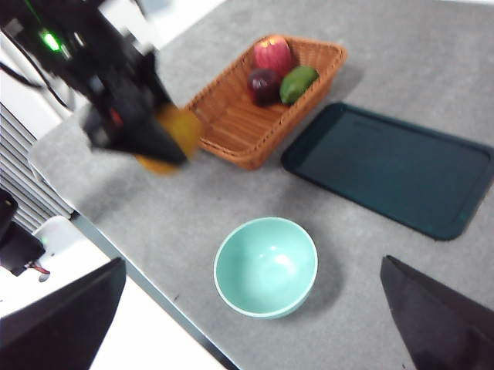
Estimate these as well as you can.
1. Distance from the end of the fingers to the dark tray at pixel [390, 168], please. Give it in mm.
Roughly 418 mm
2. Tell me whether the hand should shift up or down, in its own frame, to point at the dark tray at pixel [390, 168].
Down
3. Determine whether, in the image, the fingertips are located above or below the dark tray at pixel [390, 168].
Below
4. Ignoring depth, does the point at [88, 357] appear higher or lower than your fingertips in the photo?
Lower
